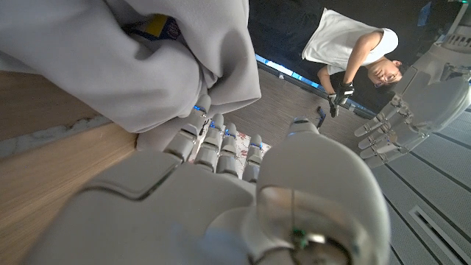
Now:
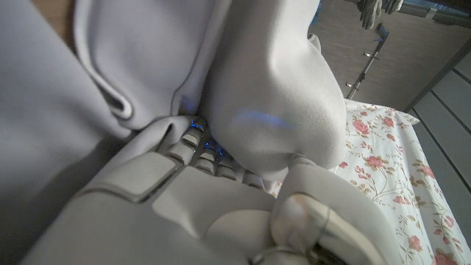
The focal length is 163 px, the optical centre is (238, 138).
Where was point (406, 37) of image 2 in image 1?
[338, 121]
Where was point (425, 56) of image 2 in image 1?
[352, 138]
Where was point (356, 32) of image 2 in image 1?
[302, 109]
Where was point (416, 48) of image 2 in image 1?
[346, 131]
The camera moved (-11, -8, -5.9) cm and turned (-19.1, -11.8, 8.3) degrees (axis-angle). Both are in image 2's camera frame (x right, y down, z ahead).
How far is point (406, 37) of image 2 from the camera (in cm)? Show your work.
Match in image 1: (338, 121)
Lens distortion: small, but non-square pixels can throw off triangulation
Depth ≈ 141.3 cm
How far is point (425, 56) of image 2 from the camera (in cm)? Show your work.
Match in image 1: (352, 138)
Lens distortion: small, but non-square pixels can throw off triangulation
Depth ≈ 147.3 cm
